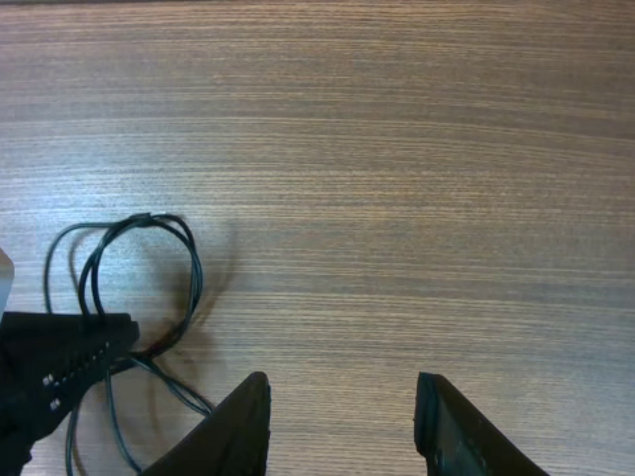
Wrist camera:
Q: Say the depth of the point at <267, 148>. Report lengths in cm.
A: 33.2 cm, roughly.
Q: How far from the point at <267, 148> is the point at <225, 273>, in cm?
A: Looks like 9.9 cm.
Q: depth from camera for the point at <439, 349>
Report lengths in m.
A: Depth: 0.303 m.
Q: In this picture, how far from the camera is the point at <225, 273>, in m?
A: Looks like 0.326 m.
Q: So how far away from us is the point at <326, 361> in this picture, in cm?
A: It's roughly 31.1 cm from the lens.
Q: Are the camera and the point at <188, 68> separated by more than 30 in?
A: No.
